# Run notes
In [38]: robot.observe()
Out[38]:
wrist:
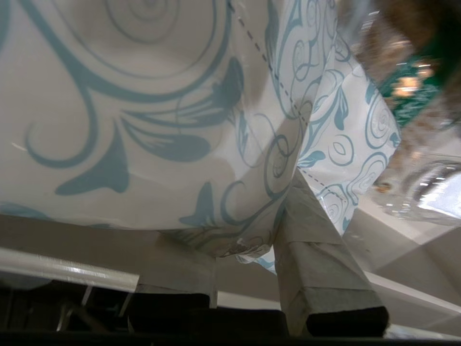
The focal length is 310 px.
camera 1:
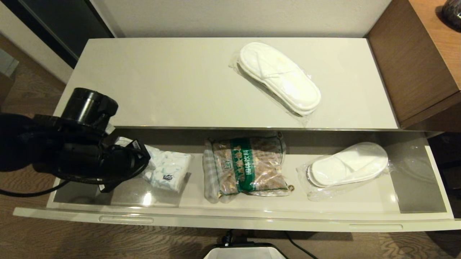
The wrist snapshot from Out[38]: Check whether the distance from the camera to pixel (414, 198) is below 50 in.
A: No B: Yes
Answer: B
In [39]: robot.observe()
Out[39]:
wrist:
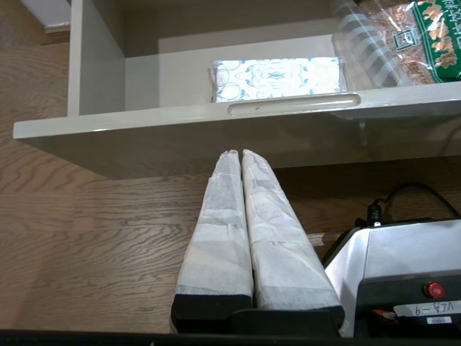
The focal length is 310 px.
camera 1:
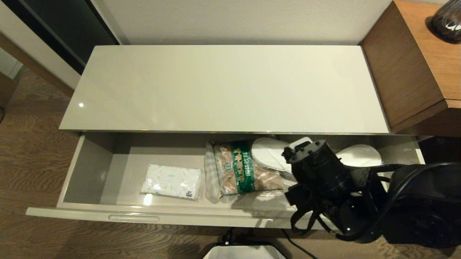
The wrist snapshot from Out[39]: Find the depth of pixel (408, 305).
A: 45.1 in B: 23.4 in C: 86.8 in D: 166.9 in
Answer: B
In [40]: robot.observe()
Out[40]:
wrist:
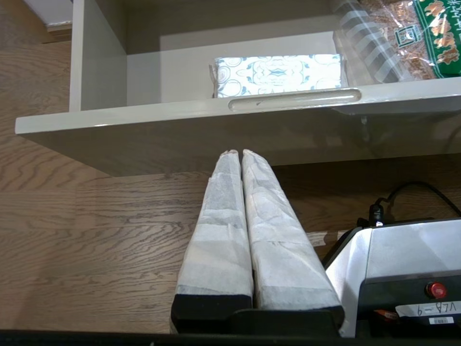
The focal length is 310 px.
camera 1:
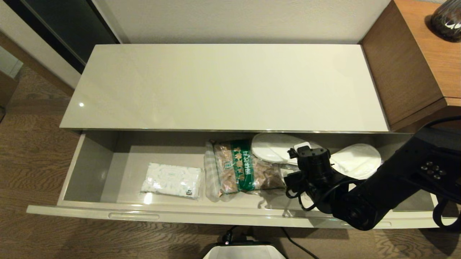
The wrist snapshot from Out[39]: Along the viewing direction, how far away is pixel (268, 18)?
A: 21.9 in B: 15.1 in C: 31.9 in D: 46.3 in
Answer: A
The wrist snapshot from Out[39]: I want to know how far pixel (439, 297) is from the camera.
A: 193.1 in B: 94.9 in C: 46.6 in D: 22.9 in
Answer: D
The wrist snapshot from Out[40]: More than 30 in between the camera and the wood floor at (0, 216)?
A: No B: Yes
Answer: B
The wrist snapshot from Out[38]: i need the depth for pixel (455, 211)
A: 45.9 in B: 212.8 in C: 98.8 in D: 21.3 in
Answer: D
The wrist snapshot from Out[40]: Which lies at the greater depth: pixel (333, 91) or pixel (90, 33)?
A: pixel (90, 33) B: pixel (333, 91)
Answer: A
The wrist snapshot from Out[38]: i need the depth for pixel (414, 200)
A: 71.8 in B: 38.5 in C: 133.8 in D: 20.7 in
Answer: D
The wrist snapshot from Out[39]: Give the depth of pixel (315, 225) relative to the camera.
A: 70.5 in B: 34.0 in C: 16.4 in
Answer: B
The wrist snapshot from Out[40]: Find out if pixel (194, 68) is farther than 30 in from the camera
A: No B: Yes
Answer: A
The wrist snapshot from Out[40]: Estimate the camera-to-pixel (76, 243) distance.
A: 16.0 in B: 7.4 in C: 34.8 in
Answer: C
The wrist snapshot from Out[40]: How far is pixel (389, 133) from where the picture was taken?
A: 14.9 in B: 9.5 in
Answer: A
